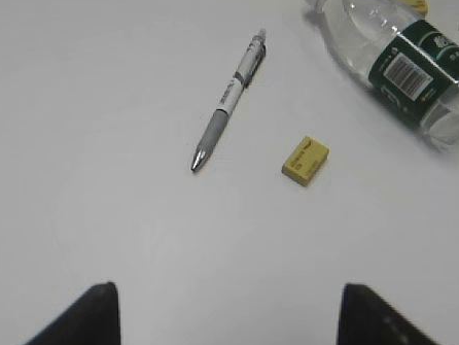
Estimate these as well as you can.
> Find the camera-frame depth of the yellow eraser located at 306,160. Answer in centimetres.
37.0 cm, roughly.
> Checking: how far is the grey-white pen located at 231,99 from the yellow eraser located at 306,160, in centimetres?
Looks like 7.8 cm.
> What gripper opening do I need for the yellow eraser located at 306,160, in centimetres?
That'd be about 2.3 cm.
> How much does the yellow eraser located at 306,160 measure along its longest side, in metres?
0.035 m, roughly.
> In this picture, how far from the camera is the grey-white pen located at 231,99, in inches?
Roughly 15.6 in from the viewpoint.
